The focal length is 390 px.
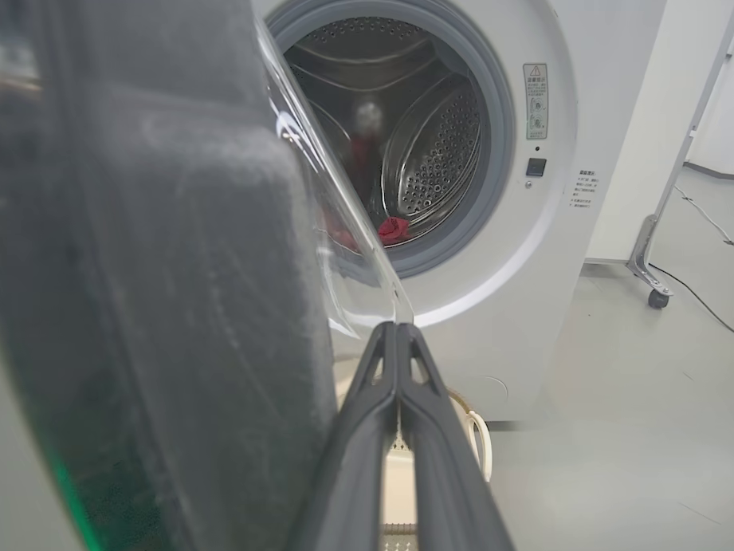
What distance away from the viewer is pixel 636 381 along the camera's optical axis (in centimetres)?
83.6

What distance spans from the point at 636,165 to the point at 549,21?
0.83 m

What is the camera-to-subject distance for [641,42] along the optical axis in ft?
1.12

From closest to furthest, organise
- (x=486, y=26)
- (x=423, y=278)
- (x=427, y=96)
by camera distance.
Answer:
(x=486, y=26), (x=423, y=278), (x=427, y=96)

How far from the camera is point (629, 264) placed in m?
1.13

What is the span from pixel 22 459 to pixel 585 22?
2.645 feet

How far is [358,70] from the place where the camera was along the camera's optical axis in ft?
2.30

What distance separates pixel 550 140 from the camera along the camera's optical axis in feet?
1.33

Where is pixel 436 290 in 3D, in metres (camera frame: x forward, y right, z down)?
(0.512, 0.093, 0.020)

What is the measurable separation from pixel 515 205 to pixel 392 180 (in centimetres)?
36.4

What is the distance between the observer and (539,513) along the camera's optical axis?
54.8cm

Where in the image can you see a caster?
[654, 296]

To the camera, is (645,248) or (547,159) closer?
(547,159)

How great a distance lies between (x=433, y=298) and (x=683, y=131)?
0.91 meters

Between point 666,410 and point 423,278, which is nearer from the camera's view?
point 423,278

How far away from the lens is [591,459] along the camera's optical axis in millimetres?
643

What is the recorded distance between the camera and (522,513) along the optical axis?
0.54 m

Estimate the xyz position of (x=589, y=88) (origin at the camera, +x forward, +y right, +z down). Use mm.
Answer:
(376, 222, -186)
